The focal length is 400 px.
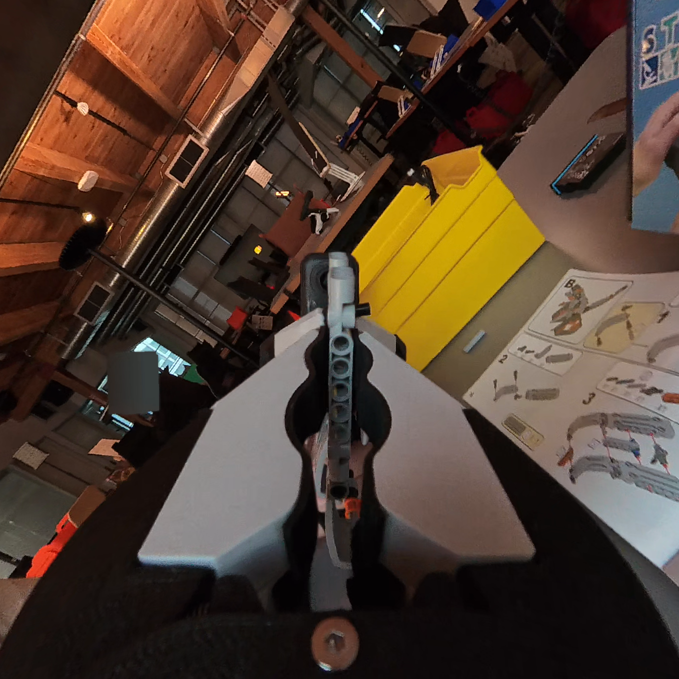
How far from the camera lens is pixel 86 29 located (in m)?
2.503

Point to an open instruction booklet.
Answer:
(642,403)

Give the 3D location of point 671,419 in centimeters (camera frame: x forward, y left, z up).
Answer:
(15.9, -13.4, -3.3)

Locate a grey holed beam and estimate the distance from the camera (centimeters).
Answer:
(341, 395), 12.8 centimeters

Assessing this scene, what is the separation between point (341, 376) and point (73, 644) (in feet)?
0.274

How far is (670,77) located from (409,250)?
19.1 centimetres

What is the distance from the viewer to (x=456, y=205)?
34.1 centimetres

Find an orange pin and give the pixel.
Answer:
(350,504)

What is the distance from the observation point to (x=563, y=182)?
0.379 m

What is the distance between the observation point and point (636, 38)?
0.196 meters

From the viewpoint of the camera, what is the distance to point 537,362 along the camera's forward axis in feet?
0.877

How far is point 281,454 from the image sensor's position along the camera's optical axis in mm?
81

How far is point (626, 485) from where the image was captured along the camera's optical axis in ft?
0.514

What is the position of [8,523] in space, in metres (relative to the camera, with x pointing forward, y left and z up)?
(4.761, 3.984, -2.253)

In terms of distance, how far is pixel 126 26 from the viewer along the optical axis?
4.477 metres

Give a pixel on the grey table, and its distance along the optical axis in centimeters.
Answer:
(455, 364), 35.9 centimeters
